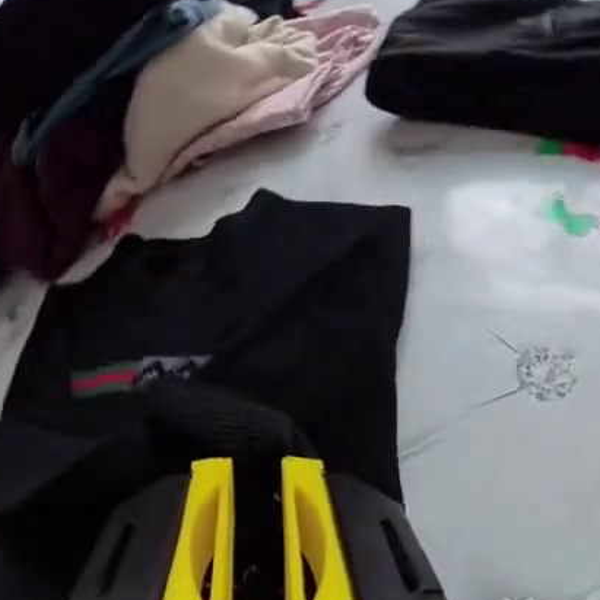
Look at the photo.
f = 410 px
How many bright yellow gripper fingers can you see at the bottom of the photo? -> Two
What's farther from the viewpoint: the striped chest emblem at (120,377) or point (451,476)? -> striped chest emblem at (120,377)
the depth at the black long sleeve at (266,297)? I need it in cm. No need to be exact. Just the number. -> 37
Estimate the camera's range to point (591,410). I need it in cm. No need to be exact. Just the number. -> 23
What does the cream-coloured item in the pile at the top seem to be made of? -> Soft fabric
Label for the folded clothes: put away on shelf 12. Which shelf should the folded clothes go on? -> Shelf 12
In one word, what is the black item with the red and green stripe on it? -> Shirt
